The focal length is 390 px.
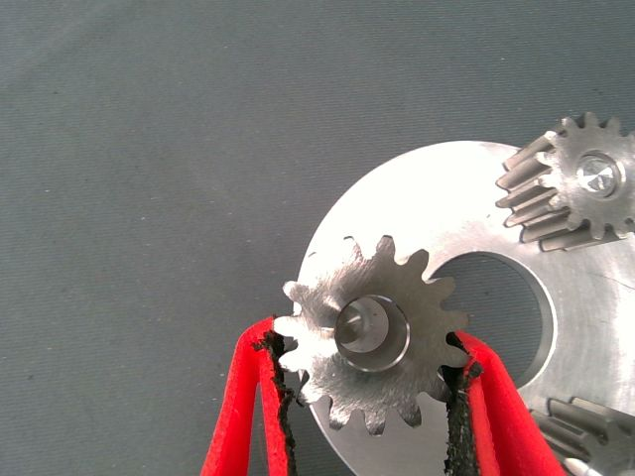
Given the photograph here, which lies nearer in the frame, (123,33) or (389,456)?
(389,456)

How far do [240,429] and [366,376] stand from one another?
0.026 meters

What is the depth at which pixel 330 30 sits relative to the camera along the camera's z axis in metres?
0.158

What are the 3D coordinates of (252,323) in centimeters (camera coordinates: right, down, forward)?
(-2.5, 2.9, 13.7)

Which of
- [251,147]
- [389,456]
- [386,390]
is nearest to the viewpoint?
[386,390]

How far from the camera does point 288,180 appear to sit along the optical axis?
146 mm

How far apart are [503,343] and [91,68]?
0.188 meters

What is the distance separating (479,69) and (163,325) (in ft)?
0.526

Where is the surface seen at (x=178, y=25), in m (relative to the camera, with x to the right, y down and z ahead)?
(-0.059, -0.087, 0.154)

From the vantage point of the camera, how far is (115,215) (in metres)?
0.140

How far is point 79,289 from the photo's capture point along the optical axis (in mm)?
135

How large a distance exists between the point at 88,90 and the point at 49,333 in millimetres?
91

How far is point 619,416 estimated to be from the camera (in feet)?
0.369

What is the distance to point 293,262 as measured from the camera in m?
0.141

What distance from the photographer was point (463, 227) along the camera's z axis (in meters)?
0.138

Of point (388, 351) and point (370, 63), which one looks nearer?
point (388, 351)

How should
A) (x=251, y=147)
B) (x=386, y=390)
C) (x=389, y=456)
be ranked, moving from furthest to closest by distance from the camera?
1. (x=251, y=147)
2. (x=389, y=456)
3. (x=386, y=390)

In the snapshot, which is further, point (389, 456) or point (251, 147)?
point (251, 147)

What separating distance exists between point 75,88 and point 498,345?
186 millimetres

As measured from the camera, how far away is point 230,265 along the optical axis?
0.140m

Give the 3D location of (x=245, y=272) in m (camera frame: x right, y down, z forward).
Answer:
(-0.028, 0.011, 0.140)

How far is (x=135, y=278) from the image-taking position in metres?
0.137

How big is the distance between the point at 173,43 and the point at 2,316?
0.389 feet
